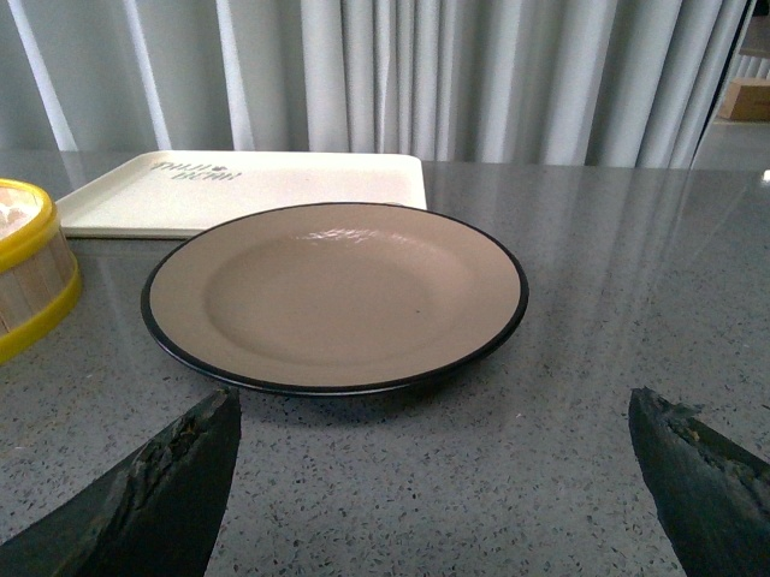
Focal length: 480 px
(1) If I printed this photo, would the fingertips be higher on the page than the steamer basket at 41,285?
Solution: no
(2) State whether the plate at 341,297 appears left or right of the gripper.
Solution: left
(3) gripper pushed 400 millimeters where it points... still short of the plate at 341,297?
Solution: no
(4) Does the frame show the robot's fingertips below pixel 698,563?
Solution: no
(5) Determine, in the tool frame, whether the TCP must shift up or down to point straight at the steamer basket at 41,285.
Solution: down
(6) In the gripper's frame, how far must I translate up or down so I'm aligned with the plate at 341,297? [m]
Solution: 0.094 meters down
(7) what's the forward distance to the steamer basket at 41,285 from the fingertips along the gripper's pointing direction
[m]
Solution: 0.193 meters
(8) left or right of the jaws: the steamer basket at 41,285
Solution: left
